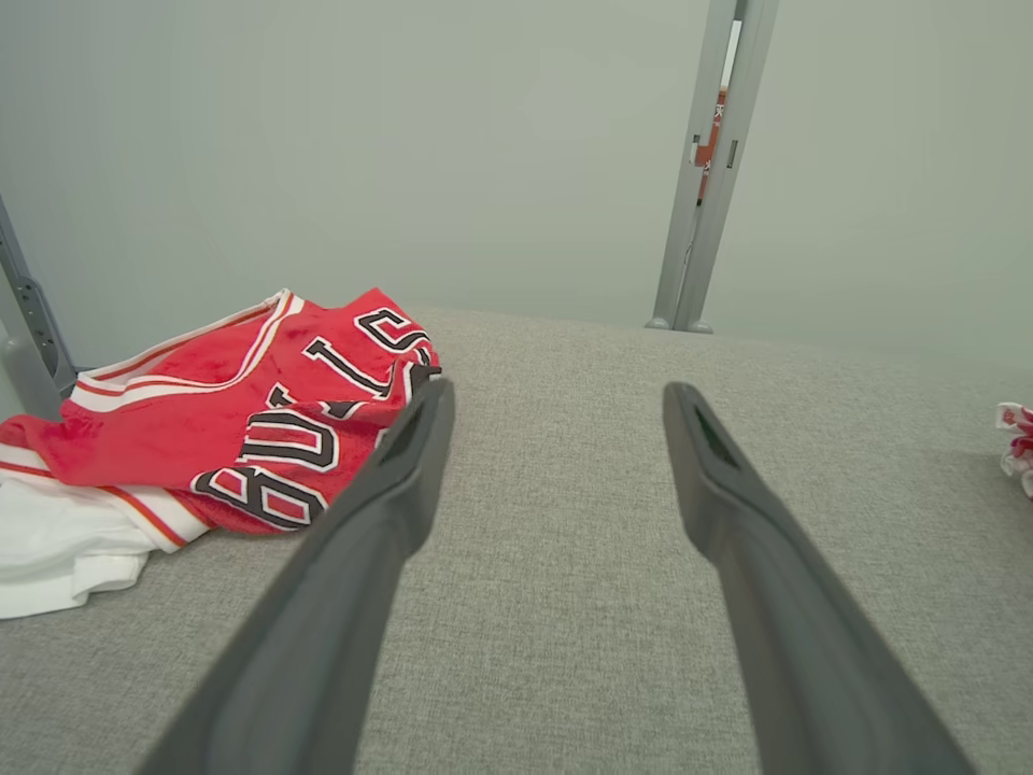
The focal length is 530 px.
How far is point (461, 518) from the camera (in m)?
0.254
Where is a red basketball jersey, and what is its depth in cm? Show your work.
Location: (220, 432)
Opposite edges: (85, 494), (433, 350)
Size in pixels = √((433 − 85)² + (494 − 350)²) = 377 px
Actual size ≈ 18.5 cm
Distance = focal length × actual size / size in pixels = 530 × 18.5 / 377 = 26.0 cm
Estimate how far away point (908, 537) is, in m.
0.260
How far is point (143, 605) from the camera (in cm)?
20.9
